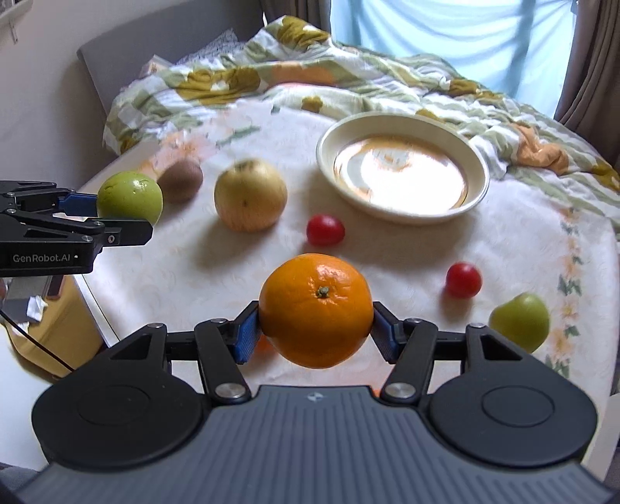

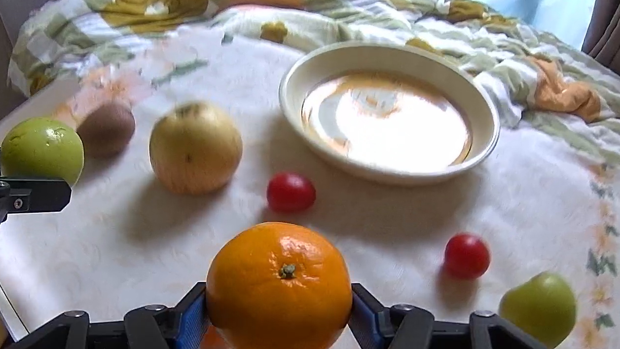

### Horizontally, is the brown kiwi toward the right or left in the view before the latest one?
left

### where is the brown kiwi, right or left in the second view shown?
left

